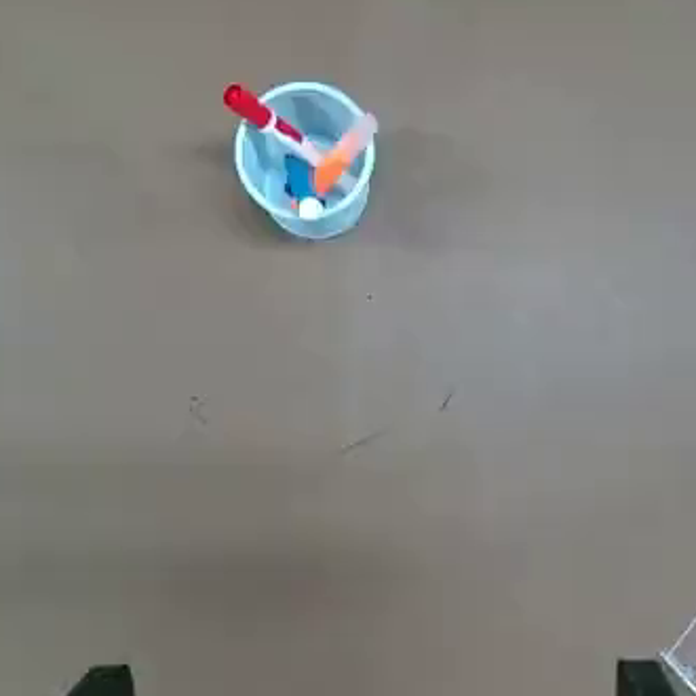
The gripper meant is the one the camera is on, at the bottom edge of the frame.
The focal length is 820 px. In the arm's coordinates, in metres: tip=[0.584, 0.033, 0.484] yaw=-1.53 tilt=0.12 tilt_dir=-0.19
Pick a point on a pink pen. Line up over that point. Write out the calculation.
Pink pen: pixel (241, 102)
Spot straight below the gripper: (403, 452)
Error right in the image: about -0.097 m
Error up in the image: about 0.228 m
Image right, in the arm's axes = (cos(yaw), sin(yaw)) = (cos(-1.53), sin(-1.53)) = (0.041, -0.999)
Image up, in the arm's axes = (-sin(yaw), cos(yaw)) = (0.999, 0.041)
Move = error right * image right + error up * image up = -0.097 * (0.041, -0.999) + 0.228 * (0.999, 0.041) = (0.224, 0.106) m
Target = tip + move = (0.584, 0.033) + (0.224, 0.106) = (0.808, 0.139) m
Distance to move = sqrt(0.224^2 + 0.106^2) = 0.248 m
Lined up before the move (within 0.02 m)? 0.248 >= 0.02, so no
